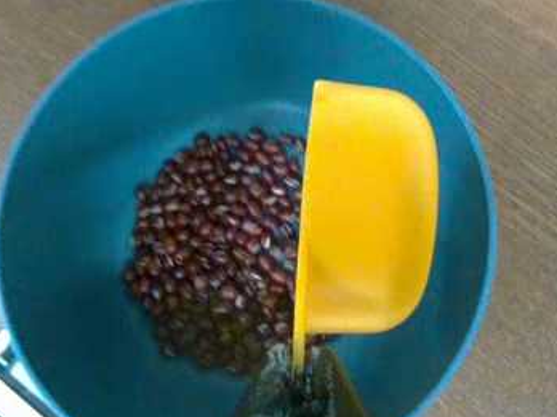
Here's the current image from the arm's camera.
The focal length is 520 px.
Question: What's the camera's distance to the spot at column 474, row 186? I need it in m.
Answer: 0.175 m, roughly.

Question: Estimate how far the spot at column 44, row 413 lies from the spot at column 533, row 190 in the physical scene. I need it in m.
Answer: Around 0.267 m, point to point.

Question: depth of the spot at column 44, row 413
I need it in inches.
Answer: Approximately 9.8 in.

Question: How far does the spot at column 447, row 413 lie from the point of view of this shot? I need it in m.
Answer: 0.253 m from the camera.

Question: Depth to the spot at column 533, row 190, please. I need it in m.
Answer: Maybe 0.271 m.

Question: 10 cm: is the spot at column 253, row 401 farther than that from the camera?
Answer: nope

